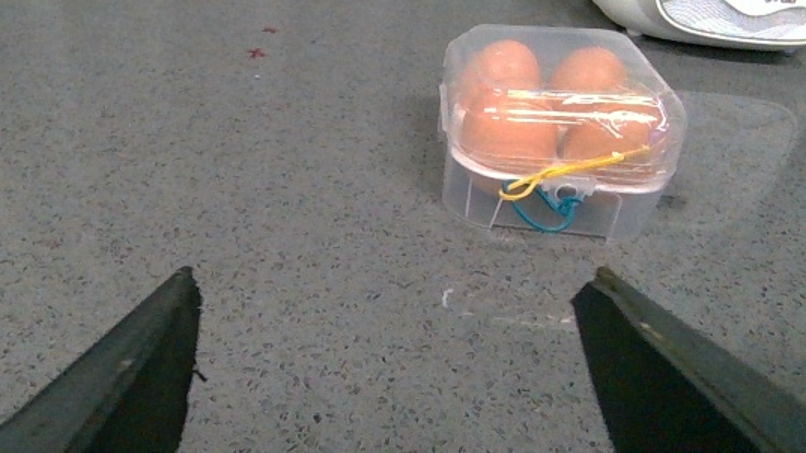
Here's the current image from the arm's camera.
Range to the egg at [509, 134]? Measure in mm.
Close to 253 mm.
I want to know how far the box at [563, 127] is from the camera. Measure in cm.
Estimated at 25.8 cm.
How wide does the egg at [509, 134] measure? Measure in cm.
My estimate is 4.1 cm.
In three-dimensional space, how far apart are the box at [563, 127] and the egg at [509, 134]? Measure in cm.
It's about 2.6 cm.
